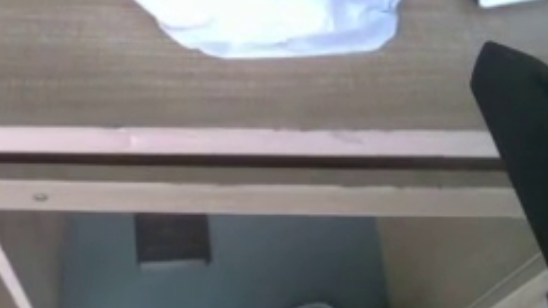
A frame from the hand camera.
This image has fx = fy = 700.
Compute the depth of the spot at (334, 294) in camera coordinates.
Around 107.9 centimeters.

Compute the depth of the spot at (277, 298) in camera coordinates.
Around 105.9 centimeters.

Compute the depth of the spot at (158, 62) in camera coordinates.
Around 39.6 centimeters.

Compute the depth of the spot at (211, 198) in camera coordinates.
Around 50.0 centimeters.

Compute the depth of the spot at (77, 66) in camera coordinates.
Around 38.5 centimeters.

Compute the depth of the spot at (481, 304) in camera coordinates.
Around 81.9 centimeters.

